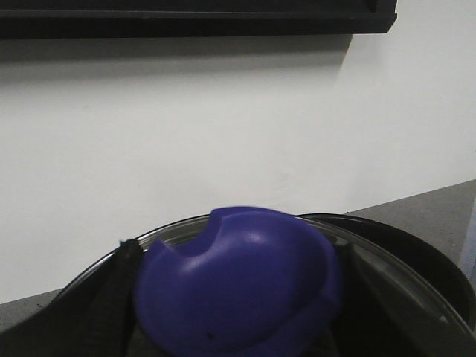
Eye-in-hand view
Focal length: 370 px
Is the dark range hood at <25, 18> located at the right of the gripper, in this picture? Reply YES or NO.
NO
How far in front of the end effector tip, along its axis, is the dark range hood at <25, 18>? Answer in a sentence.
Moving straight along its axis, the tool tip reaches the level of the dark range hood at <25, 18> after 9.0 in.
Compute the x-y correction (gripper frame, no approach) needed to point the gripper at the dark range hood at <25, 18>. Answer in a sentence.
The alignment correction needed for the dark range hood at <25, 18> in the tool frame is 6.7 in to the left and 3.0 in up.
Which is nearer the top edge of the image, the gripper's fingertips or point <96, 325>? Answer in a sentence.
The gripper's fingertips are closer to the top edge than point <96, 325>.
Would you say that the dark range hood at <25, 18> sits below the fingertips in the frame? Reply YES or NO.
NO.
